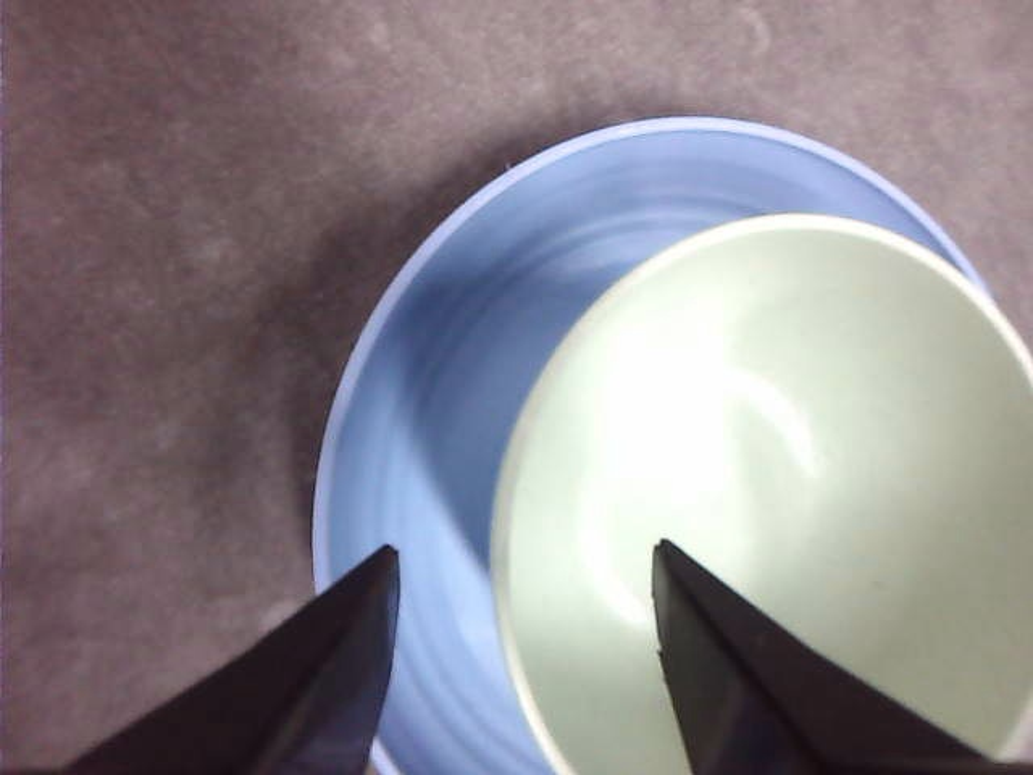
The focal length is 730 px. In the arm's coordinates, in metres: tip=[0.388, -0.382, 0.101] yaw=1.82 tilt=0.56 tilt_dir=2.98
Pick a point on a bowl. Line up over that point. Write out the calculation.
Bowl: pixel (759, 486)
Going straight down, the gripper lands at: (504, 553)
Error right in the picture ~ 0.083 m
Error up in the picture ~ 0.014 m
Picture right, in the arm's axes = (cos(yaw), sin(yaw)) = (cos(1.82), sin(1.82)) = (-0.247, 0.969)
Picture up, in the arm's axes = (-sin(yaw), cos(yaw)) = (-0.969, -0.247)
Move = error right * picture right + error up * picture up = 0.083 * (-0.247, 0.969) + 0.014 * (-0.969, -0.247) = (-0.034, 0.077) m
Goal = tip + move = (0.388, -0.382) + (-0.034, 0.077) = (0.354, -0.305) m
Length of the move = sqrt((-0.034)**2 + 0.077**2) = 0.084 m
Already lined up (within 0.02 m)? 0.084 >= 0.02, so no
